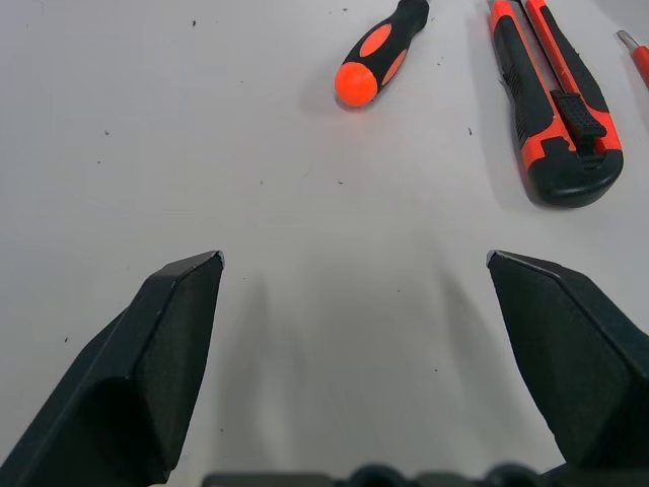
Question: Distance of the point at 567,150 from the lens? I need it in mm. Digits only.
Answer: 161

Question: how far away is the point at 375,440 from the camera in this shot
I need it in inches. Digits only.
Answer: 5.1

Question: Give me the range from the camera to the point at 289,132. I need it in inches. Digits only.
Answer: 7.5

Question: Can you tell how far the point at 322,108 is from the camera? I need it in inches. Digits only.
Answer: 7.7

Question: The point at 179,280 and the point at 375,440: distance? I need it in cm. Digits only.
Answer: 9.1

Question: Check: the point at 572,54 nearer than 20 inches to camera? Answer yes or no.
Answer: Yes

